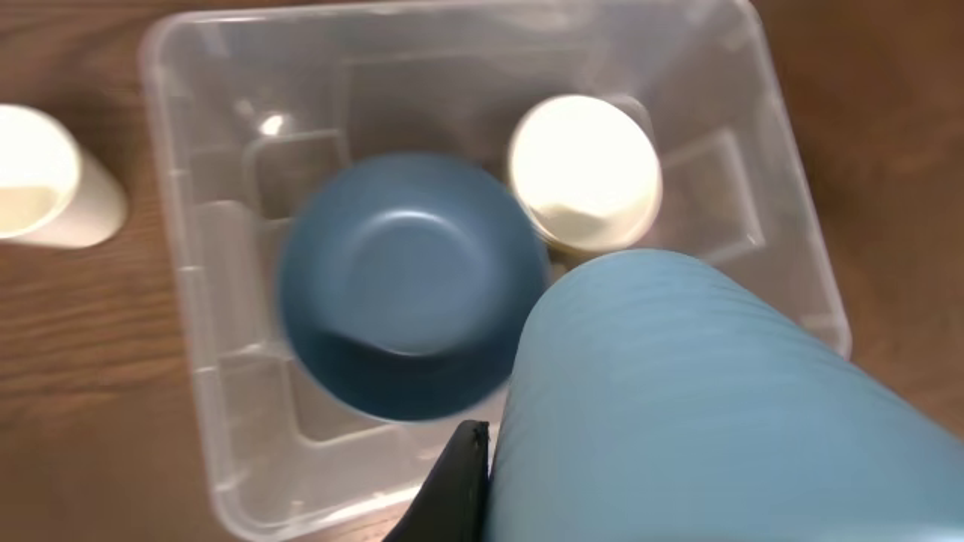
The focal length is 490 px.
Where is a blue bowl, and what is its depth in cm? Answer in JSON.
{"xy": [413, 283], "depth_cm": 36.5}
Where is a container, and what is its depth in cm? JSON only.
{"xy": [295, 91], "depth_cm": 33.1}
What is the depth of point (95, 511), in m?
0.327
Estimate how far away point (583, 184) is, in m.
0.411
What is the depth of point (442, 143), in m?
0.416
